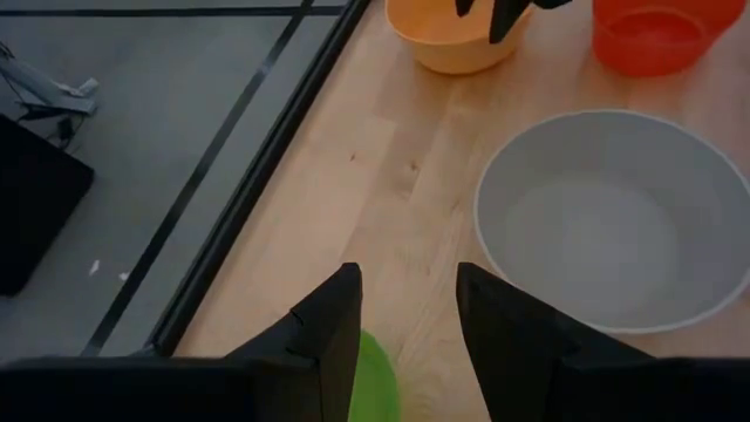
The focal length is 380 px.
Input: hmm, the green bowl at x=373, y=378... left of my hand or right?
Output: Left.
Input: In this wrist-cam shot, should you move up or down to point straight at the green bowl at x=373, y=378?
Output: Down.
Input: How far ahead of your fingertips is the green bowl at x=373, y=378, counting only the way the gripper faces? (Unit: inches) Round it.
Output: 6 inches.
Input: In this image, is the grey bowl at x=615, y=223 less than 17 inches from the tips of the fingers? (Y/N)
Output: Y.
